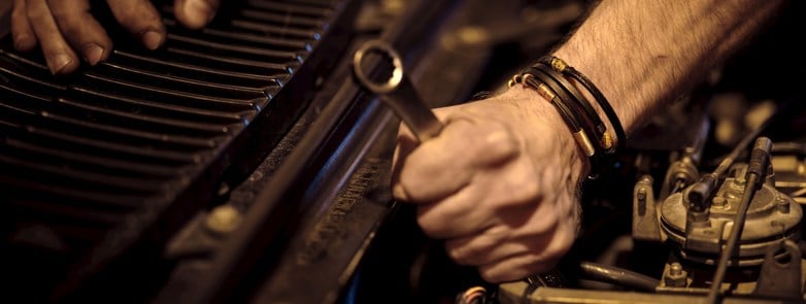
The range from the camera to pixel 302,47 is 0.75 meters.
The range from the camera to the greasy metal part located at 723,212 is 0.58 meters.
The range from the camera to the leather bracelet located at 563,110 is 0.62 meters.
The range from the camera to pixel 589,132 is 0.62 meters.
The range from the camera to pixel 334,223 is 0.61 meters.
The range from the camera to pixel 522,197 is 0.58 meters.
